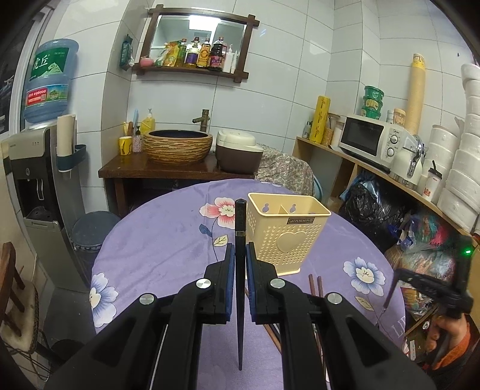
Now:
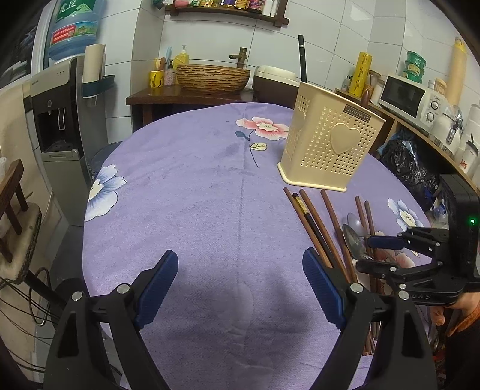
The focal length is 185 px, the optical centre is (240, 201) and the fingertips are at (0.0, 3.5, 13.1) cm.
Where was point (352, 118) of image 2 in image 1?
[296, 225]
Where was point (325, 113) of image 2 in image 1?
[270, 230]
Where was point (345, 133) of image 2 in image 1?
[290, 238]
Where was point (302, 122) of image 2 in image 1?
[252, 236]
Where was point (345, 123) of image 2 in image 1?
[289, 231]
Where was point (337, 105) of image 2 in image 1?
[280, 221]
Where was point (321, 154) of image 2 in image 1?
[271, 255]
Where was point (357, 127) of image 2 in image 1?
[302, 229]
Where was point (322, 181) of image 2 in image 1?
[276, 271]
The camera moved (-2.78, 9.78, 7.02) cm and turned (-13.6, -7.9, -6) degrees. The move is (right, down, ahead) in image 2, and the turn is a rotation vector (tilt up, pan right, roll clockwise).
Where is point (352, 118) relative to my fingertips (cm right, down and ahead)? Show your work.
Match in image 1: (296, 225)
Lens distortion: too large to triangulate
Depth ~ 20.0 cm
Right of the camera ~ 15.3 cm
Down from the camera ~ -11.4 cm
Offset = (right, down, depth) - fingertips = (15.3, -11.4, 20.0) - (0.0, 3.5, 13.1) = (15.3, -14.9, 6.9) cm
Between the fingers? no
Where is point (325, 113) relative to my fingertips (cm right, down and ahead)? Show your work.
Match in image 1: (270, 230)
Lens distortion: too large to triangulate
Depth ~ 19.8 cm
Right of the camera ~ 10.8 cm
Down from the camera ~ -11.3 cm
Offset = (right, down, depth) - fingertips = (10.8, -11.3, 19.8) - (0.0, 3.5, 13.1) = (10.8, -14.8, 6.7) cm
Between the fingers? no
